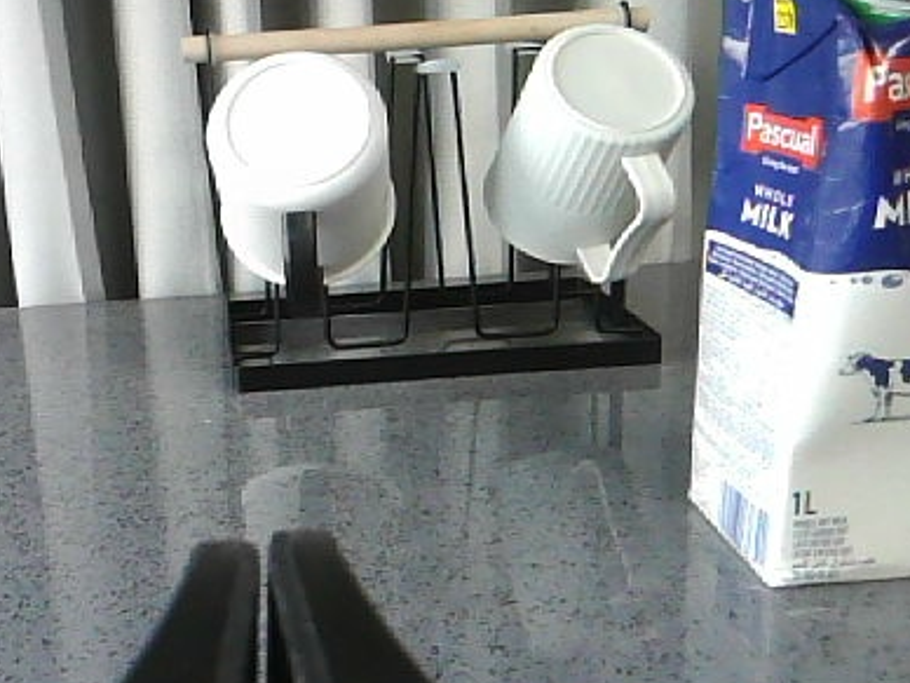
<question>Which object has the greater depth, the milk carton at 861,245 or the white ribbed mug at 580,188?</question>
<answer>The white ribbed mug, I'd say.</answer>
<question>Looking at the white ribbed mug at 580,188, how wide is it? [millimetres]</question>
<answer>82 mm, roughly.</answer>
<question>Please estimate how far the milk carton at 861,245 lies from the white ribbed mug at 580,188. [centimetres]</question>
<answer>The distance is about 21.1 cm.</answer>
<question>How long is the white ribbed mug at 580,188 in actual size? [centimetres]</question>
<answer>That's around 11.8 cm.</answer>
